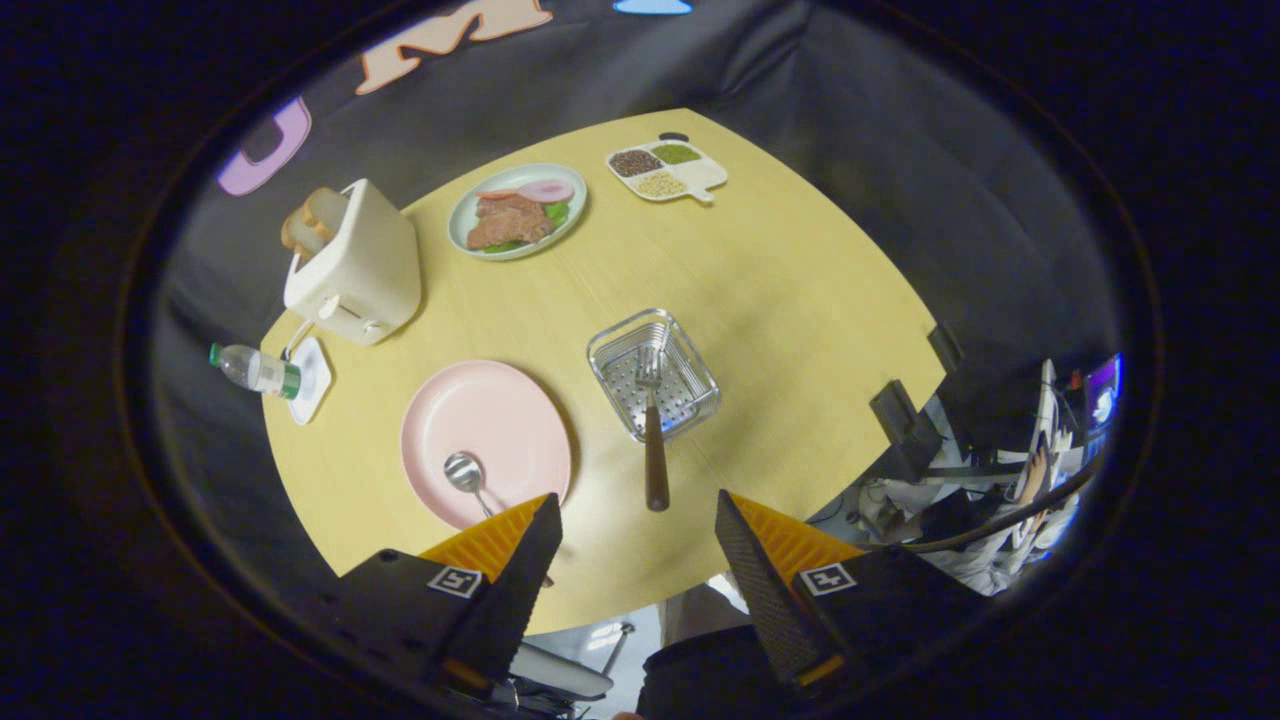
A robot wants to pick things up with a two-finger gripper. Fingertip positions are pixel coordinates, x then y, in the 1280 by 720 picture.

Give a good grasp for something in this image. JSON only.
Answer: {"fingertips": [[629, 471], [681, 476]]}

